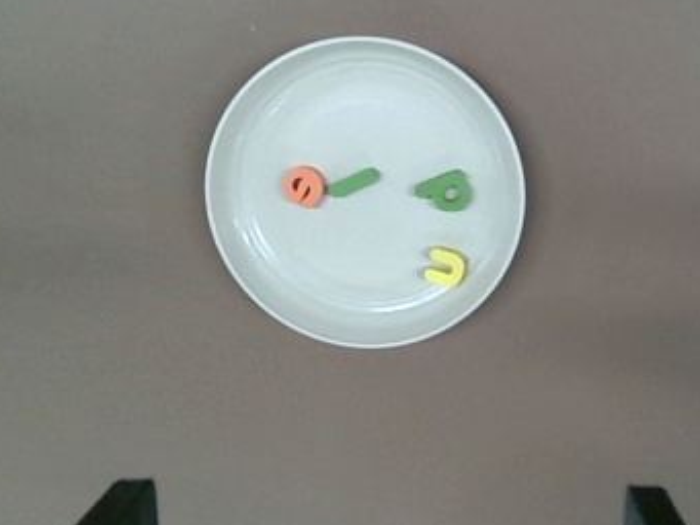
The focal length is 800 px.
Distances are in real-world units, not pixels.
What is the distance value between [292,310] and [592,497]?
0.249 meters

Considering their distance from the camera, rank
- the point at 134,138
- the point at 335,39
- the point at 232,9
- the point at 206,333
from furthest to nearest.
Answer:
the point at 206,333 → the point at 134,138 → the point at 232,9 → the point at 335,39

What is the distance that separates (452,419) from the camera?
0.556 m

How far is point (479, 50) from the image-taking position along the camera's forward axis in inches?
18.79

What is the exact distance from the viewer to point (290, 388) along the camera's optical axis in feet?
1.871

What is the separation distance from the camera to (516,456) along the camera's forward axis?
0.555 m

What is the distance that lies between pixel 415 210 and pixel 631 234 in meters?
0.140

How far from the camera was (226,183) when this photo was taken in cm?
51.6

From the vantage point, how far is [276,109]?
503mm

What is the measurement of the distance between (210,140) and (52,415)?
0.789 feet

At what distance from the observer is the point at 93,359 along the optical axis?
0.589 metres

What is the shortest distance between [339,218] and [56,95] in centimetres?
20.0

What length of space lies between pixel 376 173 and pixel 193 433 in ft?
0.776

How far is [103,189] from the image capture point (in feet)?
1.799

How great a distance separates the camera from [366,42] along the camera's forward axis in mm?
464

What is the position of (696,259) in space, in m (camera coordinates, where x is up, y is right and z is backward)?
(0.002, 0.224, -0.492)

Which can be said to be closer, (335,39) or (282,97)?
(335,39)

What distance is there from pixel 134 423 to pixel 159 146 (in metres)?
0.205

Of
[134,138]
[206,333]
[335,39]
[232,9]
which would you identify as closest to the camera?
[335,39]

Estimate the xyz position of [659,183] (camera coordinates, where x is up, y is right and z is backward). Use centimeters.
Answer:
(5.0, 19.6, -48.2)

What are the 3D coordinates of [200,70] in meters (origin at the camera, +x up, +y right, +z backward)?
(0.122, -0.094, -0.512)

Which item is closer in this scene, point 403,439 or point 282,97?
point 282,97
